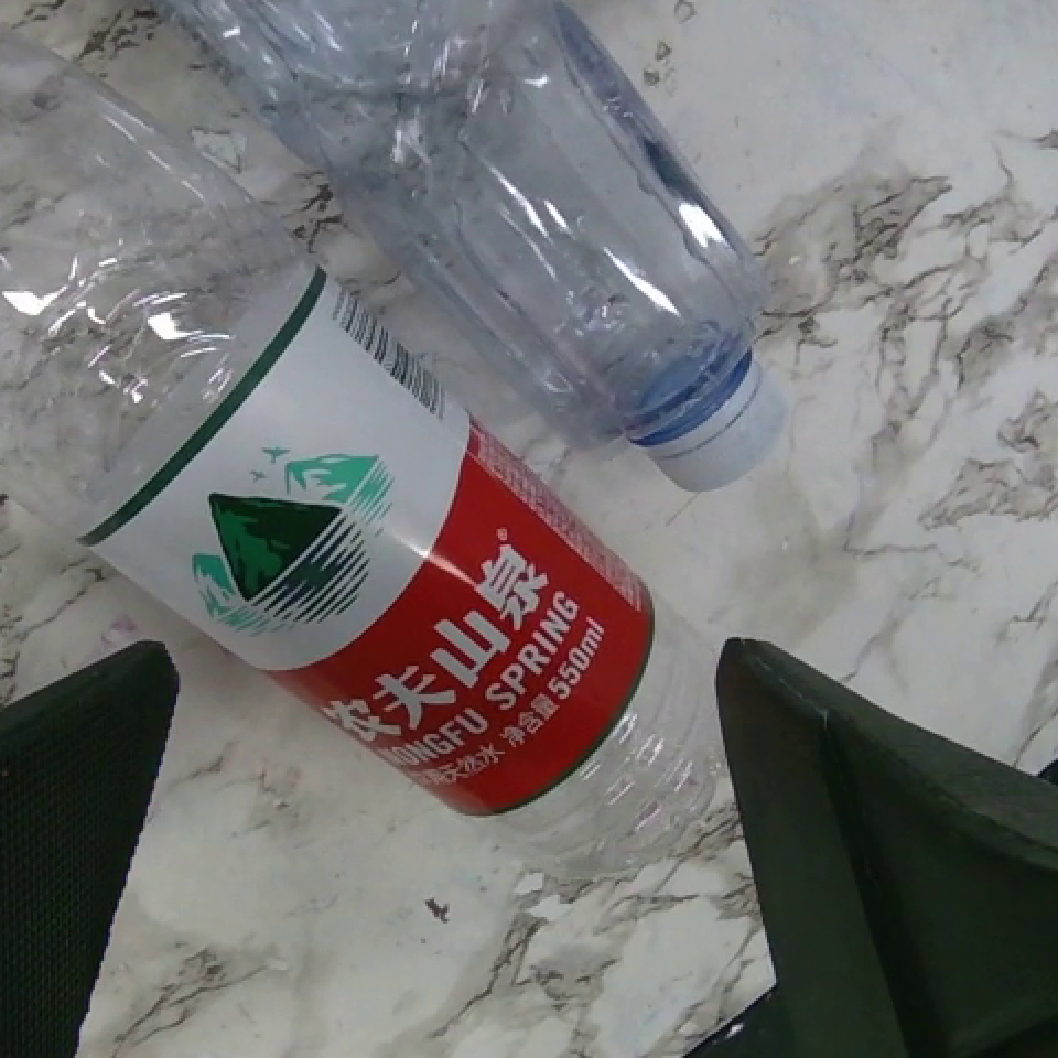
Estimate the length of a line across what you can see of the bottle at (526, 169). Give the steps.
True size ≈ 6.1 cm
Edge pixels: (410, 275), (626, 80)
Size in the image = √((626 − 410)² + (275 − 80)²) = 291 px
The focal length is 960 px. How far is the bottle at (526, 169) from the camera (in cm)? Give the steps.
Distance = focal length × true size ÷ size in the image = 960 × 6.1 ÷ 291 = 20.1 cm
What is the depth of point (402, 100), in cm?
20.7
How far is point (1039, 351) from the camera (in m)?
0.306
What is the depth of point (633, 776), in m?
0.185
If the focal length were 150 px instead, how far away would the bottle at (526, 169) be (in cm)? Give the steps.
Distance = focal length × true size ÷ size in the image = 150 × 6.1 ÷ 291 = 3.1 cm
